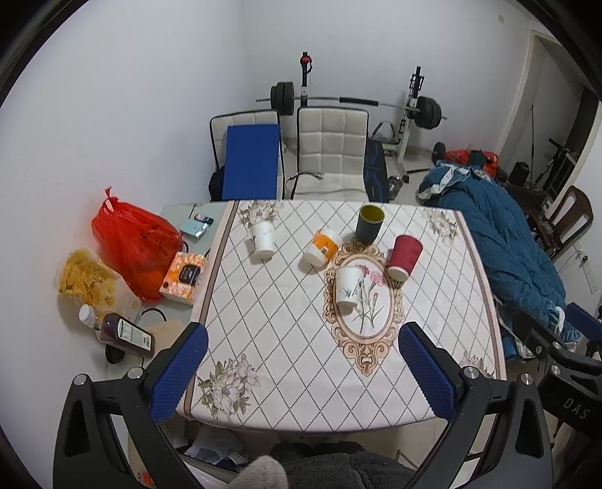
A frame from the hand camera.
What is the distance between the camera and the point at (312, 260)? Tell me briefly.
It's roughly 0.6 metres from the lens.
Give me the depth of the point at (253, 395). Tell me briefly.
The depth is 0.4 metres.
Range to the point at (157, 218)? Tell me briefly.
Approximately 0.6 metres.
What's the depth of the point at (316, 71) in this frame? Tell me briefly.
It's about 1.6 metres away.
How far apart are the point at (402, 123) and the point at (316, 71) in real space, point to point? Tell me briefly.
Around 1.0 metres, point to point.
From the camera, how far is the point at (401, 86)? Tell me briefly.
That's 1.6 metres.
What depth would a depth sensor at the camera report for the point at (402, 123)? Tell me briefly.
Roughly 1.9 metres.
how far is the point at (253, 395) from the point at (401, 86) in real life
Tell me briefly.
2.5 metres or so.
